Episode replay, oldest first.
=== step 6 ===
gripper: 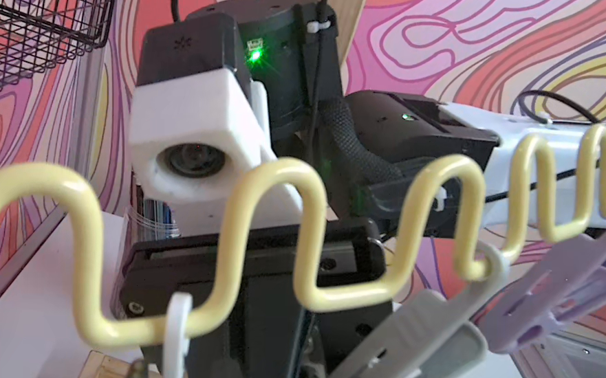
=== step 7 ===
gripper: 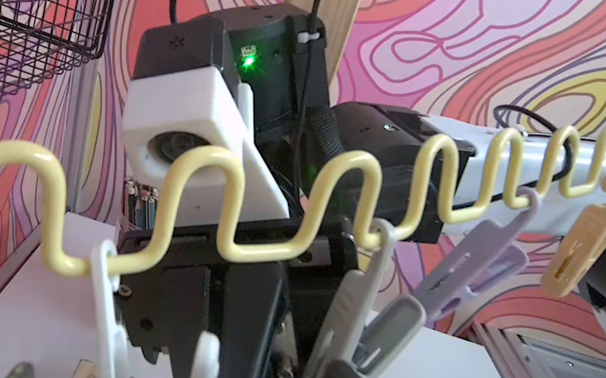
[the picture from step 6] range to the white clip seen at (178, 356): 8.6 cm.
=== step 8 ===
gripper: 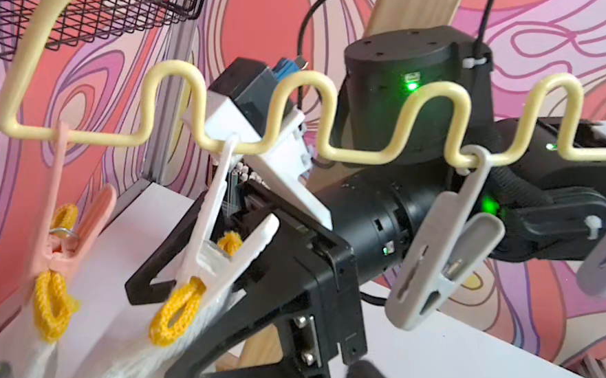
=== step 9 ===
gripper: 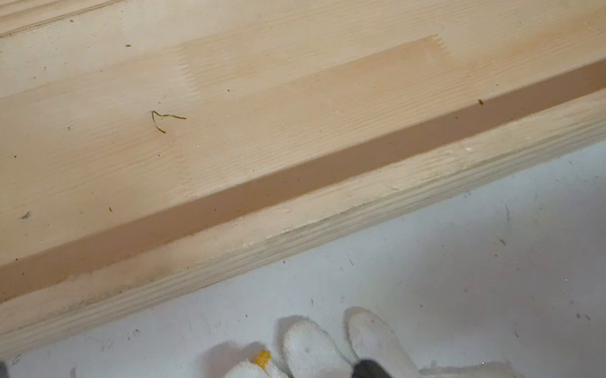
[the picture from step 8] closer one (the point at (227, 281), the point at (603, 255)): The point at (227, 281).
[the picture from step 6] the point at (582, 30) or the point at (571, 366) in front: The point at (582, 30).
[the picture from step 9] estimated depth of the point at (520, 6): 39.9 cm.
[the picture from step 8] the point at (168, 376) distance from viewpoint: 22.4 cm.
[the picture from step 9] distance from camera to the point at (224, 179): 30.0 cm.
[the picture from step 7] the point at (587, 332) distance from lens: 92.0 cm.
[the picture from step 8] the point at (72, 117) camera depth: 51.2 cm.
